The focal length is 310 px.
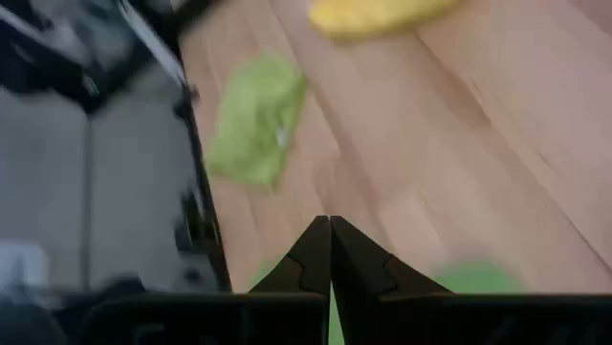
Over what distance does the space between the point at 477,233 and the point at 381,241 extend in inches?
3.36

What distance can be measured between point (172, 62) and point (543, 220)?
58.1cm

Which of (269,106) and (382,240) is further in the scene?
(269,106)

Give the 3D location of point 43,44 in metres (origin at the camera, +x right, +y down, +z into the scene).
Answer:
(-0.485, -0.242, 0.573)

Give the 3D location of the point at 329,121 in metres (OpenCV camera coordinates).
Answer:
(0.033, -0.064, 0.376)

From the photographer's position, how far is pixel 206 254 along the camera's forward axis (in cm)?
38.3

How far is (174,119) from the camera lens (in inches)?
21.21

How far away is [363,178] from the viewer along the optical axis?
333mm

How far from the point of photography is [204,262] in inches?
15.92

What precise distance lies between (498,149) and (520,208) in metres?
0.055

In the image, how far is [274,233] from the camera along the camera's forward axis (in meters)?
0.370

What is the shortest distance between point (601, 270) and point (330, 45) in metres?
0.354

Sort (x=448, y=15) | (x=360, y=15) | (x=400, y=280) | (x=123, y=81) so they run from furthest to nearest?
(x=123, y=81)
(x=360, y=15)
(x=448, y=15)
(x=400, y=280)

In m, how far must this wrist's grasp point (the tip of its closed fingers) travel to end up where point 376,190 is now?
0.224

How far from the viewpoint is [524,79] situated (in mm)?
282

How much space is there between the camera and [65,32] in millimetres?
592

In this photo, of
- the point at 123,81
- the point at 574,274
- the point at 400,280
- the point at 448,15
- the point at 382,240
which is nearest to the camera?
the point at 400,280

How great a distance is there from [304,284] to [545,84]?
0.319 meters

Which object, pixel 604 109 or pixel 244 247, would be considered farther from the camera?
pixel 244 247

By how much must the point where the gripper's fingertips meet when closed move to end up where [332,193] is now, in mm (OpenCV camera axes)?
(23, 3, 238)

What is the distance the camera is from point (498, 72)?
29.5 centimetres

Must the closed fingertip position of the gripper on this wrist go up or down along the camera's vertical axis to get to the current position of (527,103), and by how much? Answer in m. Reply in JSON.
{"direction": "up", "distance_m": 0.082}

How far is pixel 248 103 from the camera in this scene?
411mm

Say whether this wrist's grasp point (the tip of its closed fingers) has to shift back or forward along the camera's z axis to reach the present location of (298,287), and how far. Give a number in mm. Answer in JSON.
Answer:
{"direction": "back", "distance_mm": 49}

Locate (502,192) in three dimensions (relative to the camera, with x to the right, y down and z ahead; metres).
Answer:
(0.174, 0.016, 0.266)

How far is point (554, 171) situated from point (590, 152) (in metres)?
0.028

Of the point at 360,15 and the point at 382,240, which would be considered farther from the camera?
the point at 360,15
